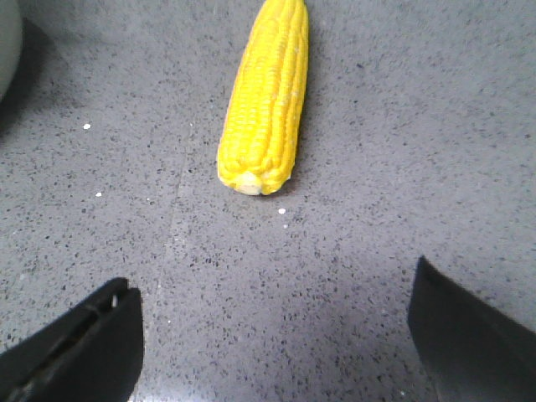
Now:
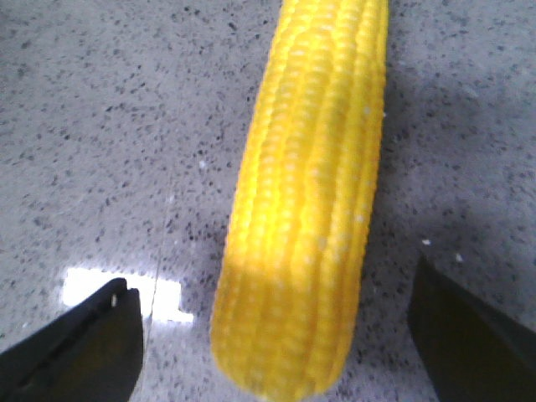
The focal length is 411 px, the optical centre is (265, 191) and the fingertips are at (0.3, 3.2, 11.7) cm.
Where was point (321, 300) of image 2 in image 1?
[274, 120]
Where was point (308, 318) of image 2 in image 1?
[268, 126]
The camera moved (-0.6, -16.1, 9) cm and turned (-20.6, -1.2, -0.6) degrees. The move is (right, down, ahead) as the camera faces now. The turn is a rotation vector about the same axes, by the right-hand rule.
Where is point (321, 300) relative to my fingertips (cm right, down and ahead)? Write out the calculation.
In image 1: (274, 120)
Lens distortion: small
Corrected for the turn = (274, 120) rotated by (20.6, 1.2, 0.6) degrees = (286, -50)
Disparity in y = -50 - 300 = -350 px
Pixels from centre = -50 - 191 = -241 px
Depth = (focal length × move down - pixels from centre × move ahead) / disparity = (411 × (-16.1) - (-241) × 9) / (-350) = (-6617.1 - (-2169)) / (-350) = -4448.1 / (-350) = 12.7 cm
Right of the camera = (x - centre x) × depth / focal length = (321 - 265) × 12.7 / 411 = 1.7 cm
Down from the camera = (y - centre y) × depth / focal length = (300 - 191) × 12.7 / 411 = 3.4 cm
From the fingertips = (right, down, depth) - fingertips = (1.7, 3.4, 12.7) - (0.3, 3.2, 11.7) = (1.4, 0.2, 1.0) cm
Is that point where the fingertips would close? maybe
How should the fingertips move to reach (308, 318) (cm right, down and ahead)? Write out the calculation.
In image 1: (268, 126)
Lens distortion: small
Corrected for the turn = (268, 126) rotated by (20.6, 1.2, 0.6) degrees = (279, -42)
Disparity in y = -42 - 318 = -360 px
Pixels from centre = -42 - 191 = -233 px
Depth = (focal length × move down - pixels from centre × move ahead) / disparity = (411 × (-16.1) - (-233) × 9) / (-360) = (-6617.1 - (-2097)) / (-360) = -4520.1 / (-360) = 12.6 cm
Right of the camera = (x - centre x) × depth / focal length = (308 - 265) × 12.6 / 411 = 1.3 cm
Down from the camera = (y - centre y) × depth / focal length = (318 - 191) × 12.6 / 411 = 3.9 cm
From the fingertips = (right, down, depth) - fingertips = (1.3, 3.9, 12.6) - (0.3, 3.2, 11.7) = (1.0, 0.7, 0.9) cm
Is that point where the fingertips would close? maybe
